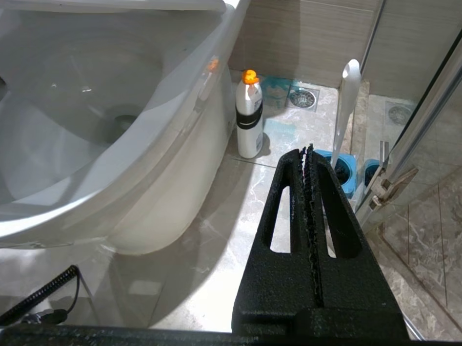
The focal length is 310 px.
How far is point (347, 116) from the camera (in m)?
0.505
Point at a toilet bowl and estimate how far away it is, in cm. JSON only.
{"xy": [46, 122], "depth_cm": 55.5}
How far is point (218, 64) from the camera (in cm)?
51.4
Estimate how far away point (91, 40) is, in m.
0.567
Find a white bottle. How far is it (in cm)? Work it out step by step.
Location: (250, 117)
Edge pixels: (236, 114), (262, 114)
Span in the image = 262 - 236 = 26 px
Actual span: about 5.8 cm
Distance from the camera = focal length * actual span / span in the image = 310 * 5.8 / 26 = 69.2 cm
